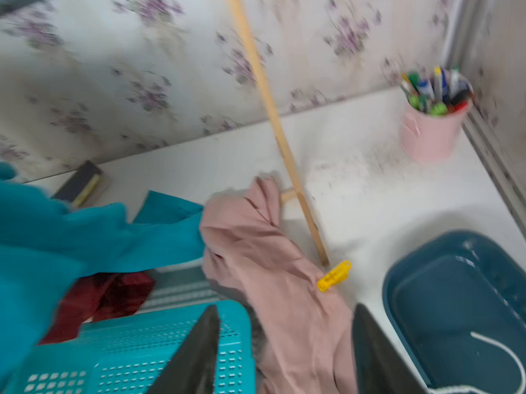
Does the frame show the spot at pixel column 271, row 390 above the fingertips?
No
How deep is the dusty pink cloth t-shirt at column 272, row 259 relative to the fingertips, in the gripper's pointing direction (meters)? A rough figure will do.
0.24 meters
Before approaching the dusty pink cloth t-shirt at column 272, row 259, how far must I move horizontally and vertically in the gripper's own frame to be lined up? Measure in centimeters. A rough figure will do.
Left by 2 centimeters; down by 21 centimeters
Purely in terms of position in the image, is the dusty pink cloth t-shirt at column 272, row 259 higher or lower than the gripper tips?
Higher
